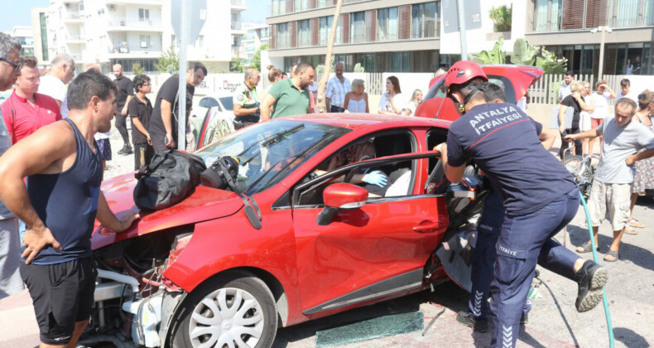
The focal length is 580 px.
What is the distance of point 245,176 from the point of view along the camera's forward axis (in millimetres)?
4156

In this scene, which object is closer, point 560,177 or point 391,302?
point 560,177

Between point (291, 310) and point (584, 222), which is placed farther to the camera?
point (584, 222)

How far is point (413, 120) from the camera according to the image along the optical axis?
4.64 m

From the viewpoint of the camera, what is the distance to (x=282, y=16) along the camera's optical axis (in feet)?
166

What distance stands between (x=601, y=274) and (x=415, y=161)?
1.53 m

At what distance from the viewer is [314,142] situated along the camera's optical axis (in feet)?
13.9

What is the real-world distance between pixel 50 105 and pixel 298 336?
2.83 meters

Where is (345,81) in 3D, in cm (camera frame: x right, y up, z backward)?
(37, 184, -1148)

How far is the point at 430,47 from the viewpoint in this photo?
3650 cm

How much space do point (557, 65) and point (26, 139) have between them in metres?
21.7

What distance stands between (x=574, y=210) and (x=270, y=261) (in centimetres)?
200

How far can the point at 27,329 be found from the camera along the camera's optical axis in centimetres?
436

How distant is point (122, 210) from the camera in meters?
3.83

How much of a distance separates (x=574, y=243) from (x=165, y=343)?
523cm

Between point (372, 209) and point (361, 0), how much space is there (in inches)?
1551

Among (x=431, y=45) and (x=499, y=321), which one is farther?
(x=431, y=45)

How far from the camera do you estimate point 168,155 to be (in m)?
4.06

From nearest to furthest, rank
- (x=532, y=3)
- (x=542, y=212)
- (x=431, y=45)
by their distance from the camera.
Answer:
(x=542, y=212) → (x=532, y=3) → (x=431, y=45)

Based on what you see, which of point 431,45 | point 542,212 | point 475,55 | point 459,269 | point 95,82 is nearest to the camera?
point 95,82

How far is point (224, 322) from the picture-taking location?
357 cm

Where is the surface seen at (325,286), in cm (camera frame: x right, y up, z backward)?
(-1, -77, -394)

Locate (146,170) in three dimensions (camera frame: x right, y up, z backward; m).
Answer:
(-1.23, 0.03, -3.90)
